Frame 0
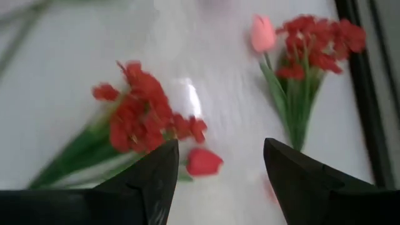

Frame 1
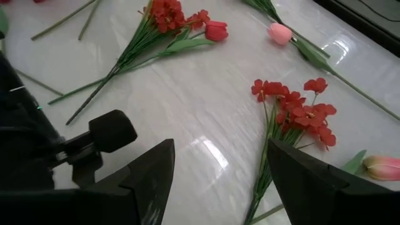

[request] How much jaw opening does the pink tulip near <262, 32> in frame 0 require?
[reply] Probably around 34 mm.
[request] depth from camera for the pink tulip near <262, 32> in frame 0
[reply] About 268 mm.
